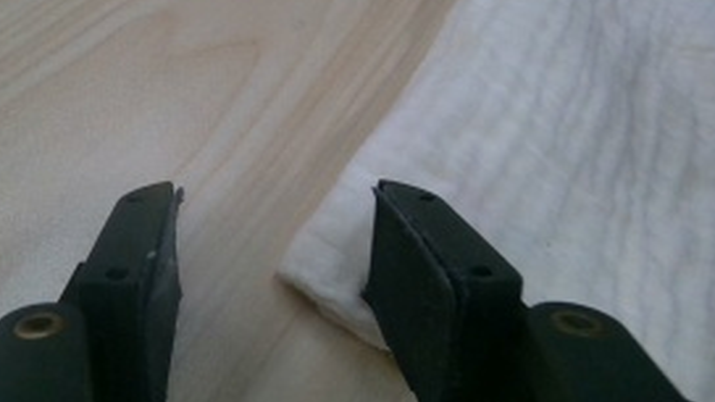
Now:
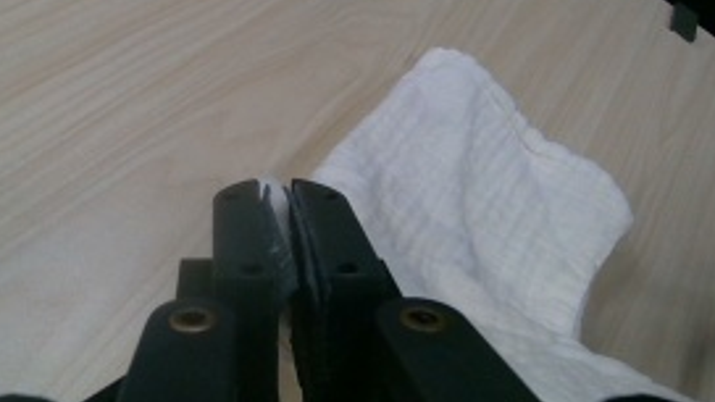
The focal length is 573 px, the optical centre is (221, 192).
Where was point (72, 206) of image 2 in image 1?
[9, 98]
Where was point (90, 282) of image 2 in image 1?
[48, 225]
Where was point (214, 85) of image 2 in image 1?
out of view
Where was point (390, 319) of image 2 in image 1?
on the gripper
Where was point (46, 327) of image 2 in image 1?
out of view
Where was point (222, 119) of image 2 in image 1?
out of view
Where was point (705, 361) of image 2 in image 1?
out of view
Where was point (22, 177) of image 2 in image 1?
out of view
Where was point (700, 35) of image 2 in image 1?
out of view
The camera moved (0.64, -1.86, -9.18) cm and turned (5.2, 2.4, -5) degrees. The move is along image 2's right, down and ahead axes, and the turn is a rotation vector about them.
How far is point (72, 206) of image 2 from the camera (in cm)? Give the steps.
In image 1: (9, 98)
Lens distortion: small
Without the rotation = (9, 98) rotated by (-5.2, -2.4, 5) degrees = (-9, 130)
Parallax in x = -9 - 72 = -81 px
Pixels from centre = -9 - 221 = -230 px
Depth = (focal length · move right - pixels from centre · move ahead) / parallax = (573 · 0.64 - (-230) · (-9.18)) / (-81) = (366.72 - 2111.4) / (-81) = -1744.68 / (-81) = 21.5 cm
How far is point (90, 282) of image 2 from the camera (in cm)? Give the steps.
In image 1: (48, 225)
Lens distortion: small
Without the rotation = (48, 225) rotated by (-5.2, -2.4, 5) degrees = (15, 262)
Parallax in x = 15 - 90 = -75 px
Pixels from centre = 15 - 221 = -206 px
Depth = (focal length · move right - pixels from centre · move ahead) / parallax = (573 · 0.64 - (-206) · (-9.18)) / (-75) = (366.72 - 1891.08) / (-75) = -1524.36 / (-75) = 20.3 cm
